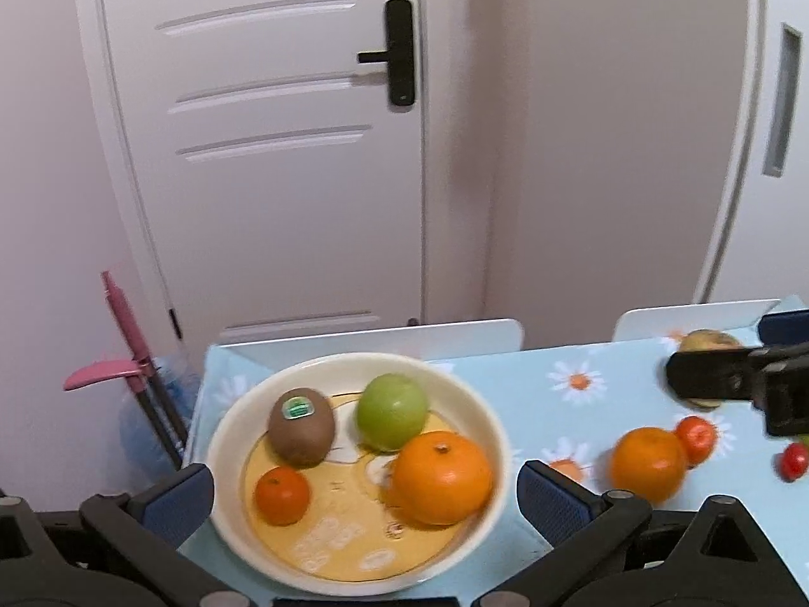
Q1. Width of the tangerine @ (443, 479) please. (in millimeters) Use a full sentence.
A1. The physical width of the tangerine @ (443, 479) comes out to 62 mm.

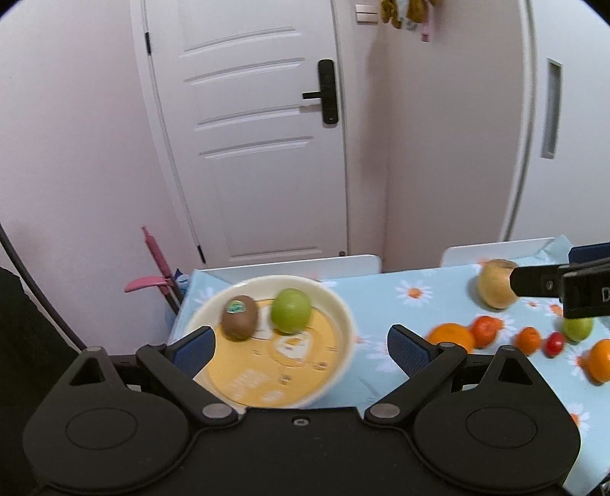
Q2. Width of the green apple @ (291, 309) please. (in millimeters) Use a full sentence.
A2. The physical width of the green apple @ (291, 309) comes out to 47 mm.

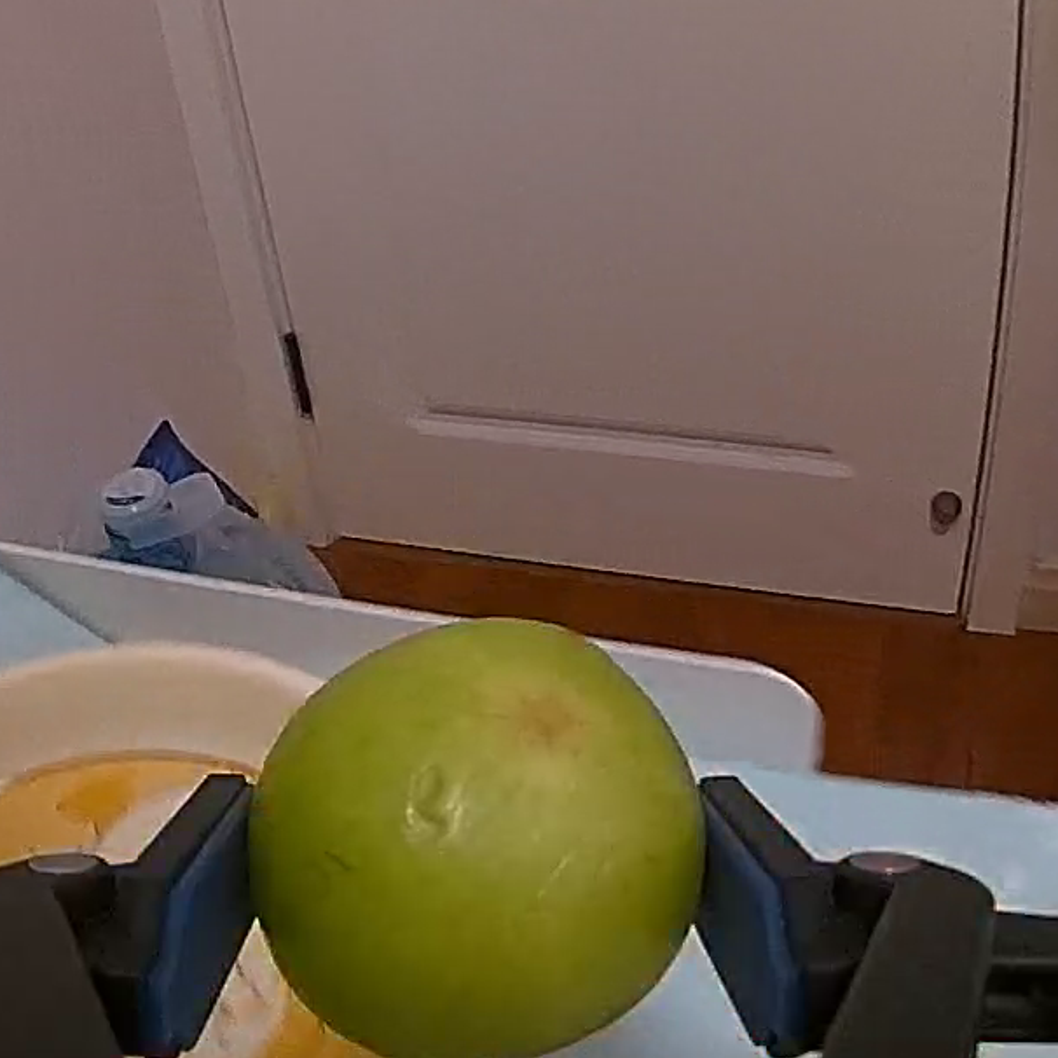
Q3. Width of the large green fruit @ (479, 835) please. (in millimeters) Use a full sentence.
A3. The physical width of the large green fruit @ (479, 835) comes out to 44 mm.

